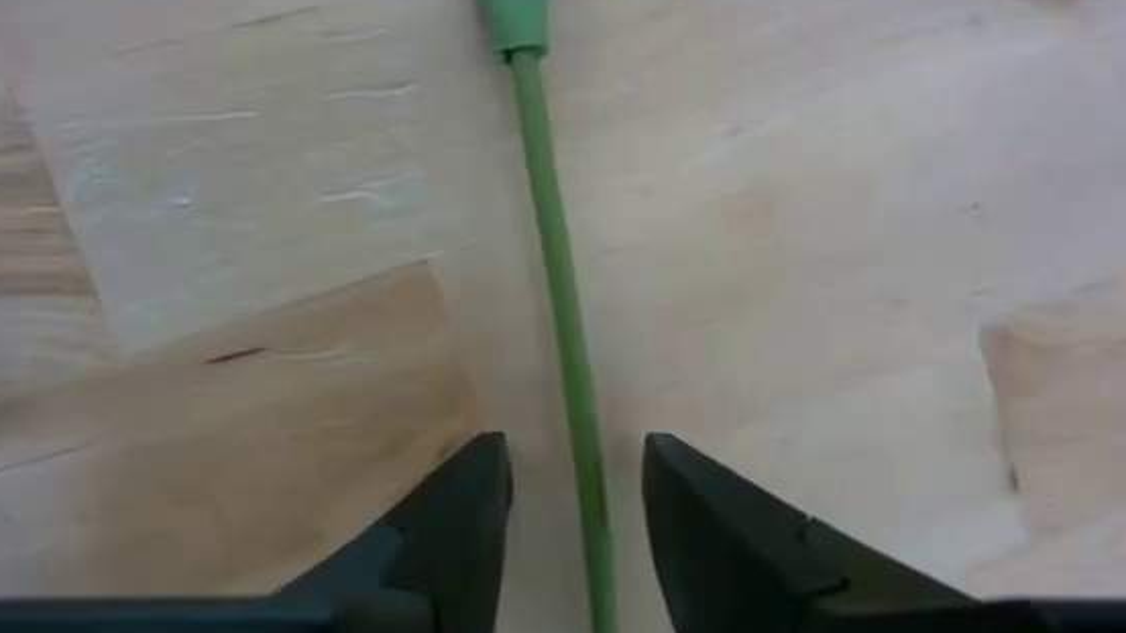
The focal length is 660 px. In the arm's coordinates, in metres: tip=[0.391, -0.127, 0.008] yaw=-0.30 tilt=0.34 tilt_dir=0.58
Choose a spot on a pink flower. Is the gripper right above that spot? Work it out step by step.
Pink flower: at (565, 340)
Where the gripper would land: (575, 461)
Gap right in the image ≈ -0.003 m
Gap up in the image ≈ 0.020 m
Image right, in the arm's axes = (cos(yaw), sin(yaw)) = (cos(-0.30), sin(-0.30)) = (0.955, -0.296)
Image up, in the arm's axes = (-sin(yaw), cos(yaw)) = (0.296, 0.955)
Move = gap right × image right + gap up × image up = -0.003 × (0.955, -0.296) + 0.020 × (0.296, 0.955) = (0.003, 0.020) m
Goal = tip + move = (0.391, -0.127) + (0.003, 0.020) = (0.394, -0.107) m
Length of the move = √(0.003² + 0.020²) = 0.02022 m
Lined up (within 0.02 m)? 0.02022 ≥ 0.02, so no
